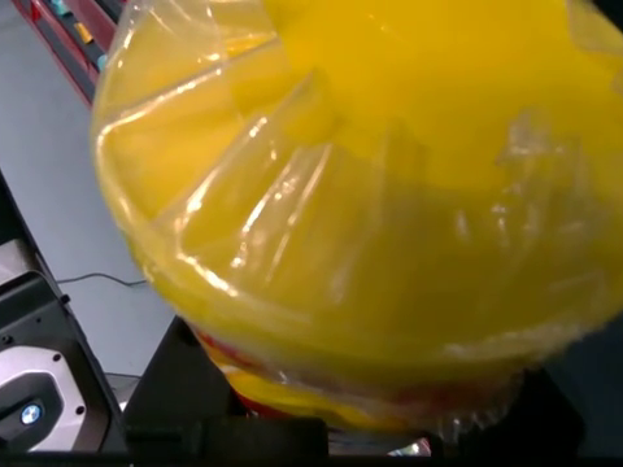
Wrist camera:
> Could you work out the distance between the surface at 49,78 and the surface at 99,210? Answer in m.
0.73 metres
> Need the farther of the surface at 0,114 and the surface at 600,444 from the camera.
the surface at 0,114
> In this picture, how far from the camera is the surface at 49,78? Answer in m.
1.73 metres
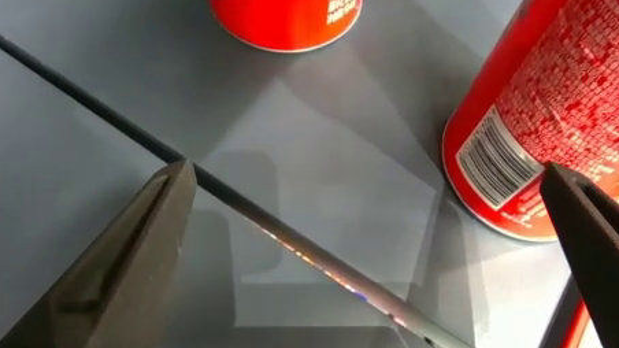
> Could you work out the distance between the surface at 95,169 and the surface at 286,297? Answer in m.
0.09 metres
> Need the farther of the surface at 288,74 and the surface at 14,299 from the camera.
the surface at 288,74
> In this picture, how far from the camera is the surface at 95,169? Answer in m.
0.17 metres
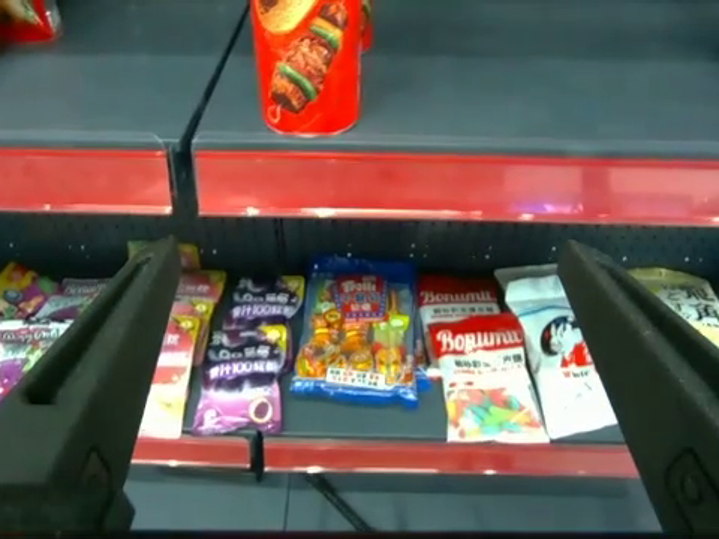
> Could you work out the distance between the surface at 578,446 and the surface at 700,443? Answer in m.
0.61 metres
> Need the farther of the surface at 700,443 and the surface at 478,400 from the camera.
the surface at 478,400
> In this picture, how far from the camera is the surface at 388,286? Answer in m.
0.74 metres
